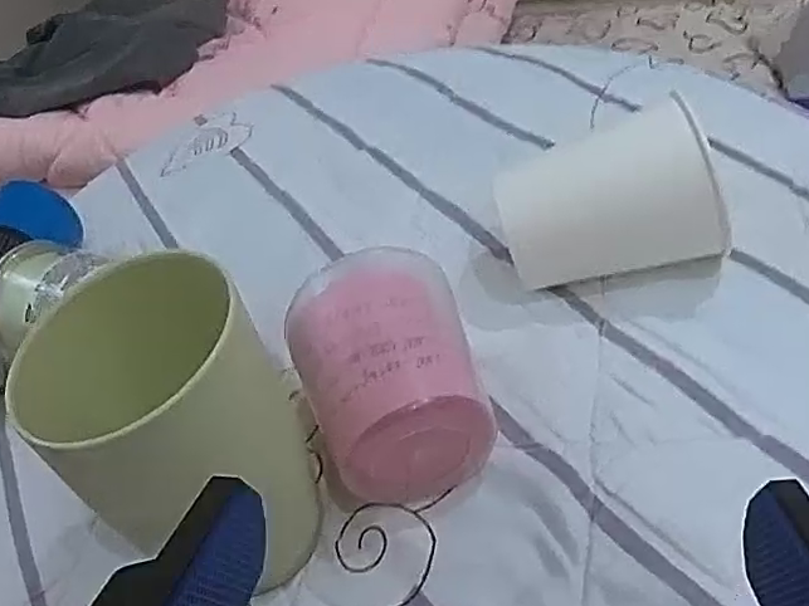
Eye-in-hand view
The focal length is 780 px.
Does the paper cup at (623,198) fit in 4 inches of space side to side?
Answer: yes
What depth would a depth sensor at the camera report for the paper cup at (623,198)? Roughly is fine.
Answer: approximately 11 inches
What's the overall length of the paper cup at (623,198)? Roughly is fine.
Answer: approximately 3 inches
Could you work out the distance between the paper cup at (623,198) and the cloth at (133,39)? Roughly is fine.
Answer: approximately 38 inches
